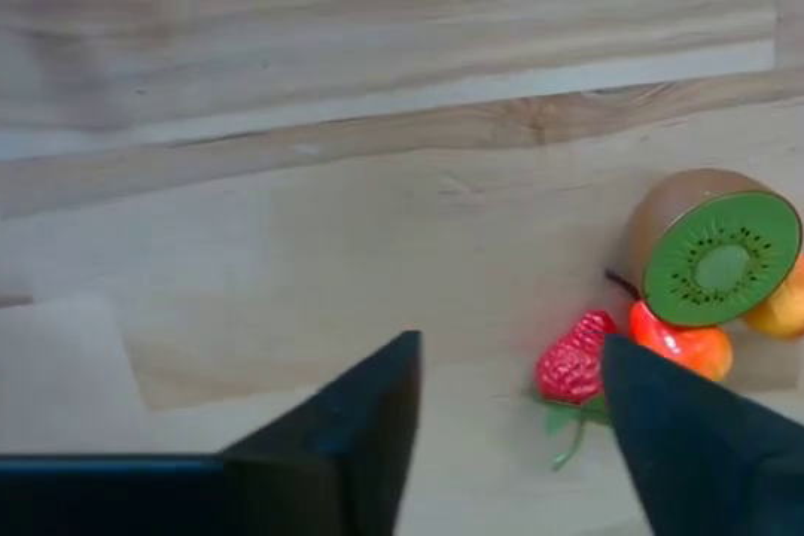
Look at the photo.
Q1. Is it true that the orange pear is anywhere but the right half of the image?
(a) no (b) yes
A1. a

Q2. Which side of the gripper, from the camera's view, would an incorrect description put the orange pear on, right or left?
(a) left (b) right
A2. a

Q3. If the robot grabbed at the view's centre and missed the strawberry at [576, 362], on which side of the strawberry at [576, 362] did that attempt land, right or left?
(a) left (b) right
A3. a

